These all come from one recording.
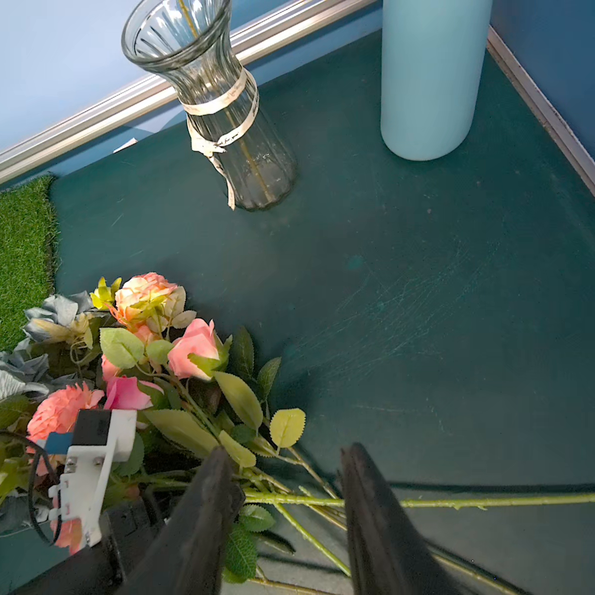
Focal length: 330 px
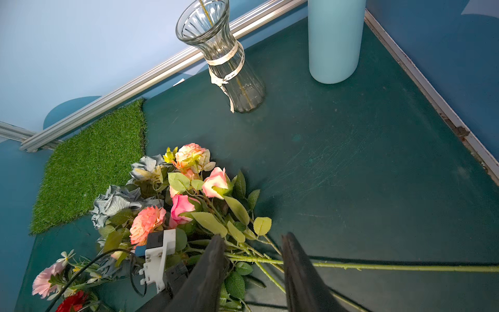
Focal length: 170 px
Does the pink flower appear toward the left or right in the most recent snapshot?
left
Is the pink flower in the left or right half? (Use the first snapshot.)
left
